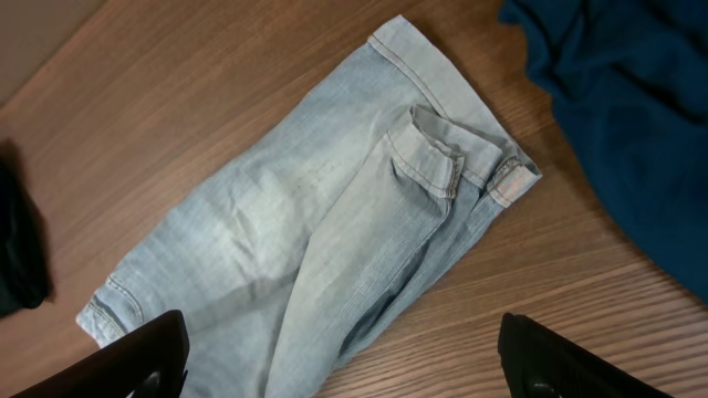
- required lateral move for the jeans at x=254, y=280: left
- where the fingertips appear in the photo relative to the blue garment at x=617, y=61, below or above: below
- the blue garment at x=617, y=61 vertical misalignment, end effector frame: 5.7 cm up
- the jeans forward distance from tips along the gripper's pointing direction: 22.5 cm
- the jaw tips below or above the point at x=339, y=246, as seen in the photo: below
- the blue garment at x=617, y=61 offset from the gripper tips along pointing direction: 16.6 cm
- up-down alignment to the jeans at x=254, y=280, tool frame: 15.7 cm down
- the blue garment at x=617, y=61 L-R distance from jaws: 16.5 cm to the right
